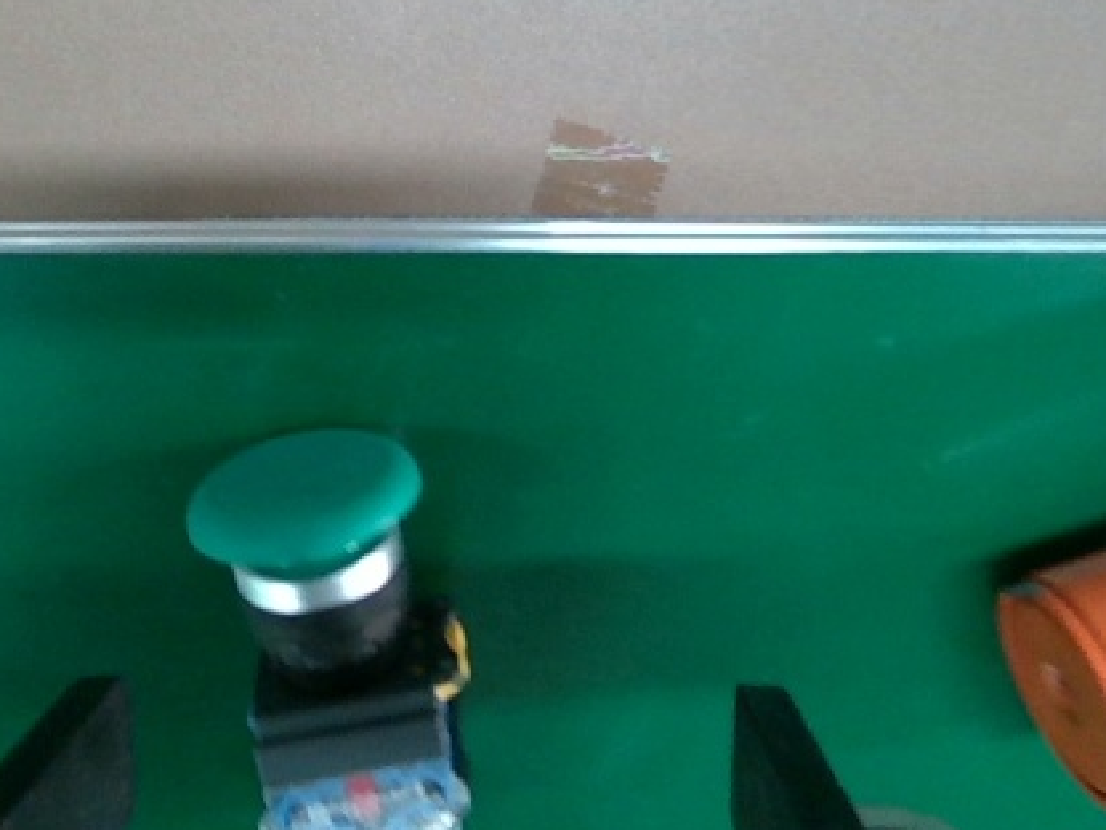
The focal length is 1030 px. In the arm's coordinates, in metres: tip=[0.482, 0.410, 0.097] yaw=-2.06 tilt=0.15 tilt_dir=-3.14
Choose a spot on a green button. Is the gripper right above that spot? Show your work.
Green button: at (331, 653)
Going straight down, the gripper lands at: (440, 680)
Error right in the image: about -0.018 m
Error up in the image: about 0.005 m
Image right, in the arm's axes = (cos(yaw), sin(yaw)) = (cos(-2.06), sin(-2.06)) = (-0.470, -0.883)
Image up, in the arm's axes = (-sin(yaw), cos(yaw)) = (0.883, -0.470)
Move = error right * image right + error up * image up = -0.018 * (-0.470, -0.883) + 0.005 * (0.883, -0.470) = (0.013, 0.014) m
Goal = tip + move = (0.482, 0.410) + (0.013, 0.014) = (0.495, 0.424) m
Distance to move = sqrt(0.013^2 + 0.014^2) = 0.019 m
Lined up (within 0.02 m)? 0.019 < 0.02, so yes
